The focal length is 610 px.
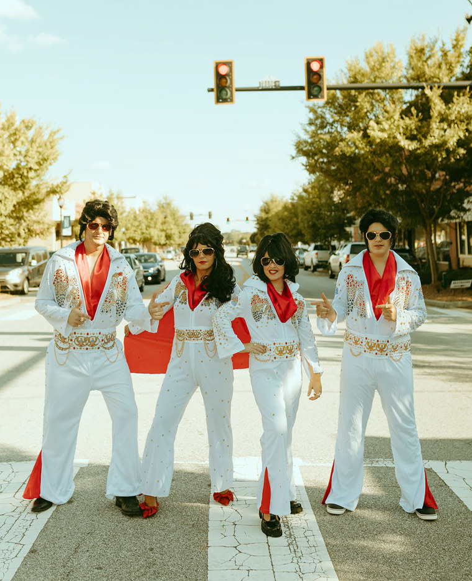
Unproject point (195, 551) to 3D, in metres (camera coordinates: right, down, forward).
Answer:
(-0.23, 1.48, 3.45)

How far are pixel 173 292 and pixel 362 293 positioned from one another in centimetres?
126

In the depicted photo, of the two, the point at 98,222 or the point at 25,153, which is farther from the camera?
the point at 25,153

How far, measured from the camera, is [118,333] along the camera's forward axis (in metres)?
12.5

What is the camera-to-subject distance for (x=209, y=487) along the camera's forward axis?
14.6 ft

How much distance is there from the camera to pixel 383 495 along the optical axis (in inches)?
167

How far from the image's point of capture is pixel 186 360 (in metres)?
3.99

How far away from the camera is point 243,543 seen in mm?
3539

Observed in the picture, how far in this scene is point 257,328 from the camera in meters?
3.90

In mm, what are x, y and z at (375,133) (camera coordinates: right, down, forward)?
(4217, -4724, 18344)

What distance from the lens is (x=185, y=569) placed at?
3.25m

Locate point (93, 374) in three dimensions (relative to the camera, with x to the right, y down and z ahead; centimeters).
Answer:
(-93, 55, 397)

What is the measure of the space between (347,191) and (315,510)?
66.6ft

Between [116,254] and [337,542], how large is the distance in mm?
2334

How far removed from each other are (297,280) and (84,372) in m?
25.6

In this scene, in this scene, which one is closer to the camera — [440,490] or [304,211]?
[440,490]

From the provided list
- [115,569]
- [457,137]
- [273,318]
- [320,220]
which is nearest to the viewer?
[115,569]

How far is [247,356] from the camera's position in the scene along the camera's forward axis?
178 inches

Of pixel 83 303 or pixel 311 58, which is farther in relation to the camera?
pixel 311 58

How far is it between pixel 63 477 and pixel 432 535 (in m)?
2.38

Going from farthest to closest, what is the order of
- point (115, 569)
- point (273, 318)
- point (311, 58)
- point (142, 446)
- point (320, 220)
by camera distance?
1. point (320, 220)
2. point (311, 58)
3. point (142, 446)
4. point (273, 318)
5. point (115, 569)

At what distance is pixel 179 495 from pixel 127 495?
1.42 ft

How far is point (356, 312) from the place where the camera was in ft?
13.2
